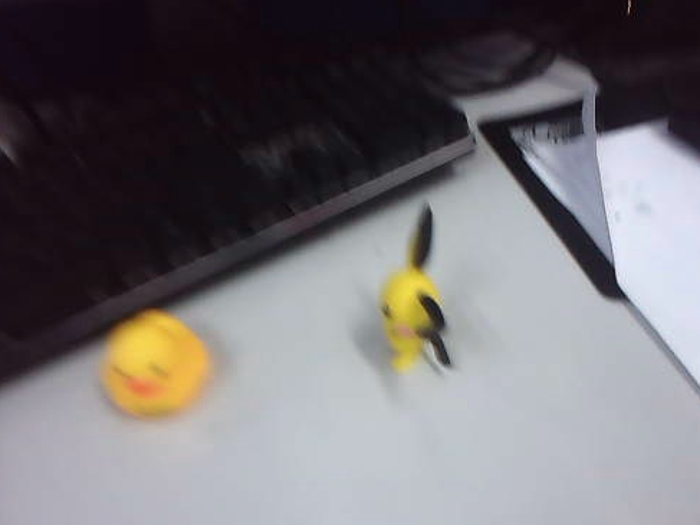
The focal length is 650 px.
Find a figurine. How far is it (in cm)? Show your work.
Location: (413, 312)
Opposite edges: (383, 292), (435, 286)
Span in the image = √((435 - 383)² + (292 - 286)²) = 52 px
Physical span ≈ 2.4 cm
Depth = focal length × physical span / span in the image = 650 × 2.4 / 52 = 30.0 cm
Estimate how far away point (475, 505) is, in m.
0.274
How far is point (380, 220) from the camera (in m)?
0.413
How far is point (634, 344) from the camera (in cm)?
34.2
